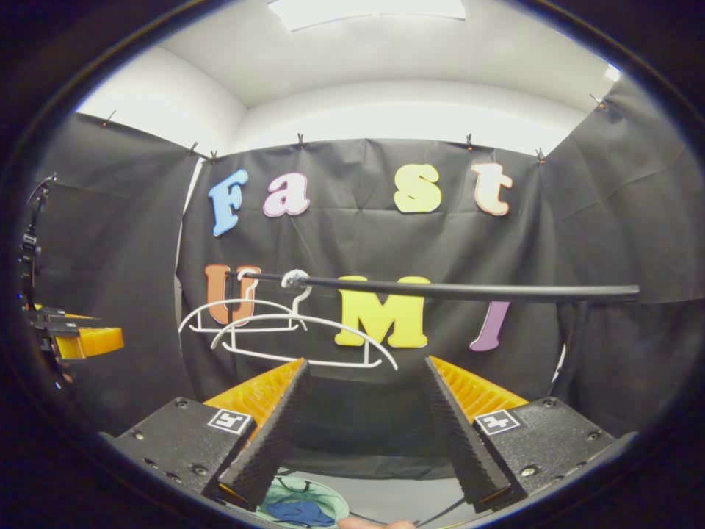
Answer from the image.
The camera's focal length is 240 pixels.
Between point x=517, y=409 and point x=305, y=252, the one that lies farther from the camera is point x=305, y=252.
The estimated depth of point x=255, y=336 from the camera is 34.6 inches.
Of point x=329, y=154 and point x=373, y=391, nearest the camera position is point x=373, y=391.
